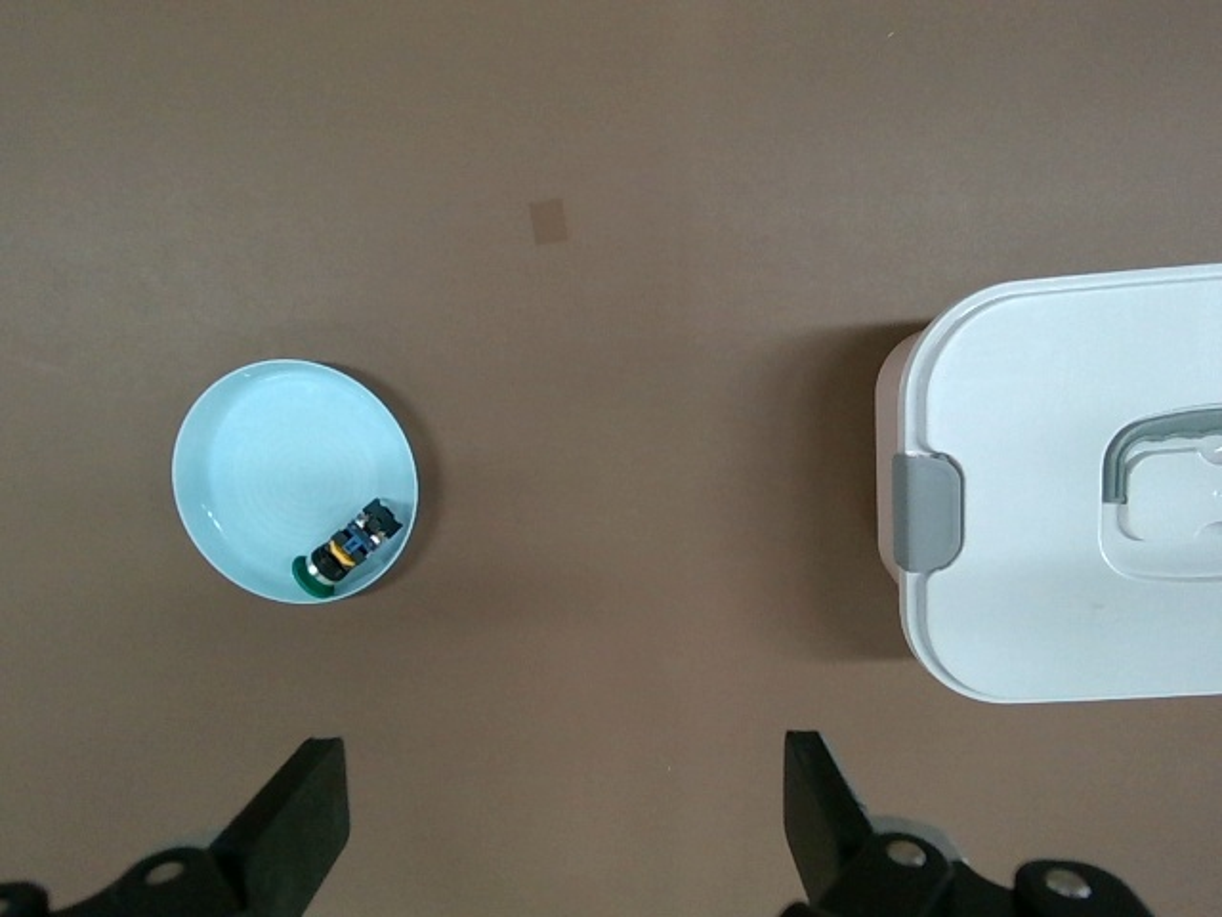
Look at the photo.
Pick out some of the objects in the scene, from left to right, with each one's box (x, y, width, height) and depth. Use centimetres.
light blue plate: [172, 359, 246, 245]; 56.6 cm
white plastic storage box: [876, 266, 346, 435]; 39.8 cm

